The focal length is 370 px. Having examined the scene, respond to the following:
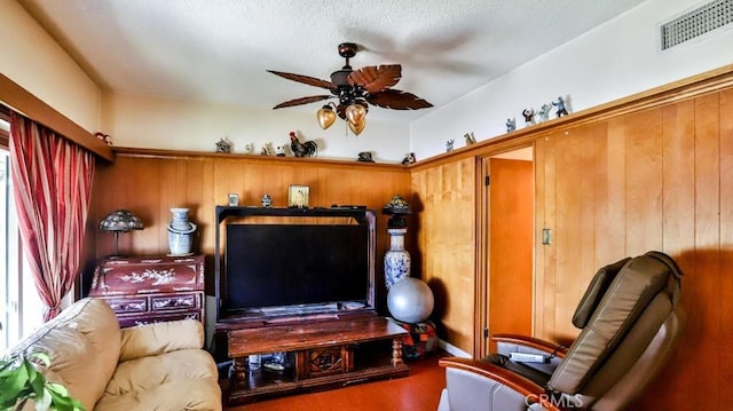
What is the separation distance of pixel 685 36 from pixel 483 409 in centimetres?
219

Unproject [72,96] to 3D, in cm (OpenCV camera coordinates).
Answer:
(-224, -83, 286)

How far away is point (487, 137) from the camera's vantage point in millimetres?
3398

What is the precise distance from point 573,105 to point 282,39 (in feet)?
6.71

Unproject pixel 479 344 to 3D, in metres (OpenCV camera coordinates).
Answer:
(1.06, 1.31, 3.53)

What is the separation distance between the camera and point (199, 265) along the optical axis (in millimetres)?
3438

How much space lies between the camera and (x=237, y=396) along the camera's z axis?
280 cm

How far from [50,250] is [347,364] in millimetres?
2285

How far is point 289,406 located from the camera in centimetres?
278

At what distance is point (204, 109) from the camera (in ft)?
12.9

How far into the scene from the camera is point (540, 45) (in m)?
2.63

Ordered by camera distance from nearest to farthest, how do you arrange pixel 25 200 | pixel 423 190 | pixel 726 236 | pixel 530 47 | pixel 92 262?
1. pixel 726 236
2. pixel 25 200
3. pixel 530 47
4. pixel 92 262
5. pixel 423 190

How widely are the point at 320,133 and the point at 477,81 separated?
72.0 inches

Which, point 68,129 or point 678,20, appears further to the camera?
point 68,129

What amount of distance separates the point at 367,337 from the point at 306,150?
2.11m

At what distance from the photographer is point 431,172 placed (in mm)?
4234

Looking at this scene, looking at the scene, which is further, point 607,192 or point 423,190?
point 423,190

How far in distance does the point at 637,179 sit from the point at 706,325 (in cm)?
81

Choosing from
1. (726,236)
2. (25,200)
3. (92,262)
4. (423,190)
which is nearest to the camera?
(726,236)

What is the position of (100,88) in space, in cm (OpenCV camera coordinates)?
(-250, -110, 351)

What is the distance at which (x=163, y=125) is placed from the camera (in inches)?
149

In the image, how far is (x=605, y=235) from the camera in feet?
7.63

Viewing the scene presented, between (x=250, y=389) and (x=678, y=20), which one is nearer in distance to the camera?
(x=678, y=20)
